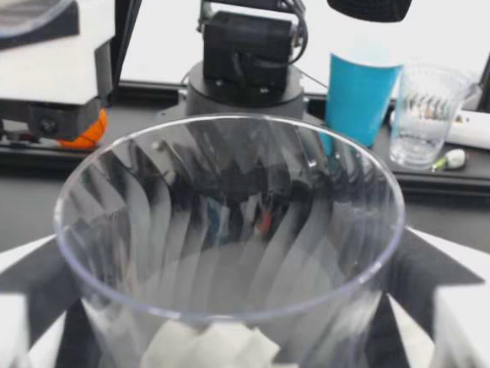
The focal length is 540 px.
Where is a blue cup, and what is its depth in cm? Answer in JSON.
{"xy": [359, 89], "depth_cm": 58.9}
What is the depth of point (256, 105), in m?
0.517
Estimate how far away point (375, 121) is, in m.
0.623
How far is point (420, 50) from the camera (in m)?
0.743
